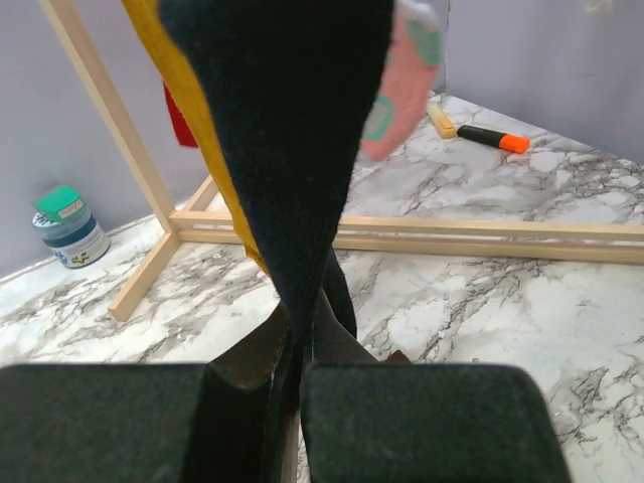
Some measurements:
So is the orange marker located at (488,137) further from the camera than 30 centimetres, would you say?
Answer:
Yes.
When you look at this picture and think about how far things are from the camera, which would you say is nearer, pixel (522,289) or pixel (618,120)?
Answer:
Pixel (522,289).
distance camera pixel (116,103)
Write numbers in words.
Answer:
Forty centimetres.
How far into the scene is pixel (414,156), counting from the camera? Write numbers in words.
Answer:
Fifty-nine centimetres.
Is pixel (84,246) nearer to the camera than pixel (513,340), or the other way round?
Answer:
Pixel (513,340).
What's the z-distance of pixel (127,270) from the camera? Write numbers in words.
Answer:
Fifty centimetres.
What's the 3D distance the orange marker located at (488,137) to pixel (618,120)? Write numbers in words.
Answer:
Seventeen centimetres.
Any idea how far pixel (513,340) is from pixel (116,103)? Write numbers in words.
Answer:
Forty-five centimetres.
